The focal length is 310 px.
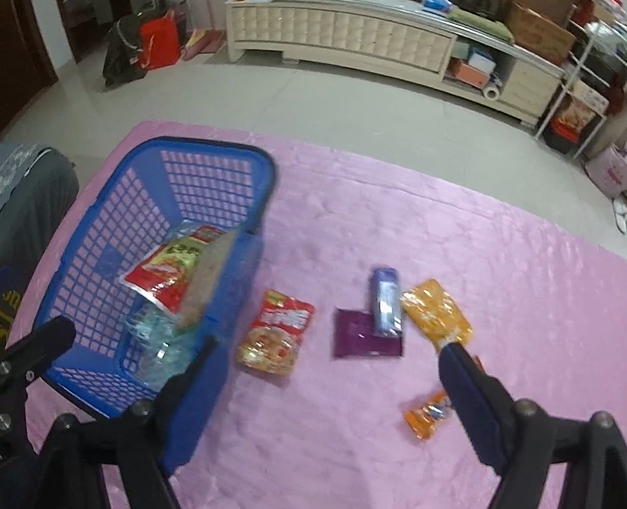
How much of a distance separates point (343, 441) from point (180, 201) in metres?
0.331

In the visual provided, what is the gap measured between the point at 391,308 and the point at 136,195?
0.309 meters

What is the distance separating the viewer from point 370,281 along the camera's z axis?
1.144 feet

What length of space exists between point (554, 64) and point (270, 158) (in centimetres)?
159.4

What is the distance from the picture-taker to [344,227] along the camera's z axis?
384mm

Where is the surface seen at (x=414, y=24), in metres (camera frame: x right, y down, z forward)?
(0.426, -1.032, 1.019)

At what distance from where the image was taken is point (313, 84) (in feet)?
4.220

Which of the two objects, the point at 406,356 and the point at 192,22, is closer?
the point at 406,356

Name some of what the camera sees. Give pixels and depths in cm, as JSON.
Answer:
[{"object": "blue wrapped bar", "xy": [387, 302], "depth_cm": 31.2}, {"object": "small orange candy wrapper", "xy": [427, 415], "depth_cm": 26.4}, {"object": "long cream cabinet", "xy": [357, 38], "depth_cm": 116.9}, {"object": "purple packet", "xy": [362, 337], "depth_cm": 31.1}, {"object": "orange packet", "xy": [437, 312], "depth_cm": 32.8}, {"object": "counter", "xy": [507, 248], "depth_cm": 37.6}]

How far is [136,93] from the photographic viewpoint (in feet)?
4.282

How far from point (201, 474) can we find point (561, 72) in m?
1.815

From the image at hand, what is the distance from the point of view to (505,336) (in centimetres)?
31.3

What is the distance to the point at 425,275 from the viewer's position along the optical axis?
35.5 centimetres

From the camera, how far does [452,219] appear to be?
15.62 inches

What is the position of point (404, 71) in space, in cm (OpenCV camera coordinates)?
(42.8, -89.7, 124.5)

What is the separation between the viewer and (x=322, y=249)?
0.368 metres

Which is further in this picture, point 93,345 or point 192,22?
point 192,22
